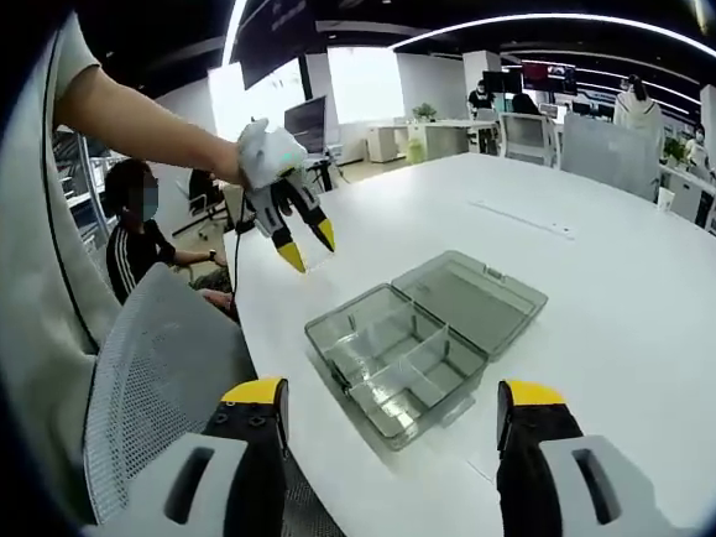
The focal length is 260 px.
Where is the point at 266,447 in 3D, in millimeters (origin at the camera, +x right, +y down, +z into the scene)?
(-30, 55, 64)

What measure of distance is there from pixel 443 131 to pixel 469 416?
4.27 m

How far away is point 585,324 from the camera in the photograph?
0.765 ft

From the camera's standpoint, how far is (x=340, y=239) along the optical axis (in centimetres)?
55.6

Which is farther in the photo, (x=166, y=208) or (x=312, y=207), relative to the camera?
(x=166, y=208)

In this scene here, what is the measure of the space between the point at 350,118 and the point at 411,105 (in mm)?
1426

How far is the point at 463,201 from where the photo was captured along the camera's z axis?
0.62 m

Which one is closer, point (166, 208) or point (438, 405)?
point (438, 405)

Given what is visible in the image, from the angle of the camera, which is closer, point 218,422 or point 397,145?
point 218,422

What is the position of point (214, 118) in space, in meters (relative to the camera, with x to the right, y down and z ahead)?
(-2.414, -2.414, 3.276)

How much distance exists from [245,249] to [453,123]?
12.695 ft

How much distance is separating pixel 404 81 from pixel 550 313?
582.3 cm

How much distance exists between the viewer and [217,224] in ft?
11.60

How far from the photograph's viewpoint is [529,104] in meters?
1.47

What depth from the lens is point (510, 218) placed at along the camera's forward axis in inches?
19.70

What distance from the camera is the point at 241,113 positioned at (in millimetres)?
3410

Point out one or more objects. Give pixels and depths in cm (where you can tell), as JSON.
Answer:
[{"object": "tabletop", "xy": [636, 301]}, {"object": "monitor", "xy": [306, 124], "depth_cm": 91.4}, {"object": "wall screens", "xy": [549, 72], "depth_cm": 156.7}]

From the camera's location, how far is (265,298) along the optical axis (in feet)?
1.40
